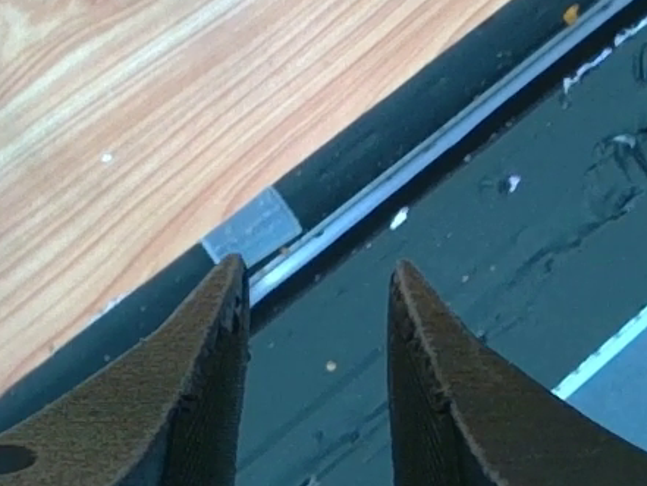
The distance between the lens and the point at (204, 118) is 248 millimetres.
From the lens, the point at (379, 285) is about 305 millimetres away.
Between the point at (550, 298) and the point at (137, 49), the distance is 185 millimetres.
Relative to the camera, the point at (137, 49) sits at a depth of 229 millimetres.
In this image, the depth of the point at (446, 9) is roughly 269 millimetres.
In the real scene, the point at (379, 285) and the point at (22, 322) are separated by 111 millimetres, point to point.
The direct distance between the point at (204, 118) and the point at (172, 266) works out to 46 millimetres.
